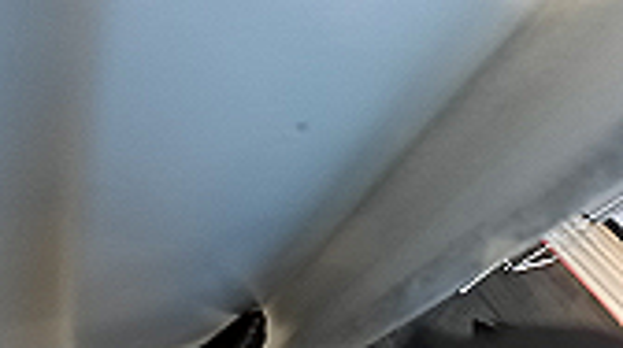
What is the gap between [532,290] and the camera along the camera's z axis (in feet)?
5.97

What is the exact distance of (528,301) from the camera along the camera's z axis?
1.74 m

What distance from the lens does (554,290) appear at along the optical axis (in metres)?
1.91

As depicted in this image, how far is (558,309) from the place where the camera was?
1794 millimetres

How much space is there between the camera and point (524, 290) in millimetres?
1792

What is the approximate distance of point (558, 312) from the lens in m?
1.77
